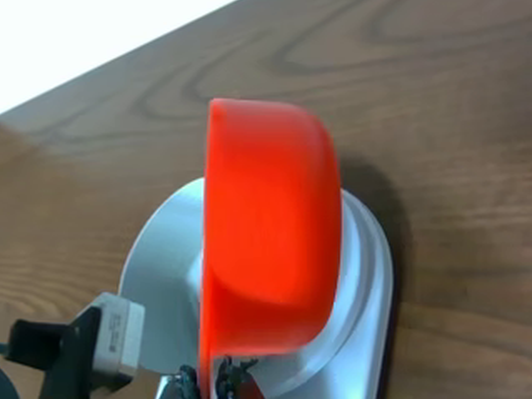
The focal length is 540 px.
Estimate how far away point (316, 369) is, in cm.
28.6
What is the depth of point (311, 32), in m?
0.451
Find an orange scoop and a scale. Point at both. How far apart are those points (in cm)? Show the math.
Orange scoop: at (272, 184), depth ≈ 9.3 cm
Scale: at (317, 381), depth ≈ 28.7 cm
Gap in the image plane ≈ 10.4 cm
Depth gap = 28.7 - 9.3 = 19.4 cm
Distance = √(gap in the image plane² + depth gap²) = √(10.4² + 19.4²) = 22.0 cm
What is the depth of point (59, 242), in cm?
61.7
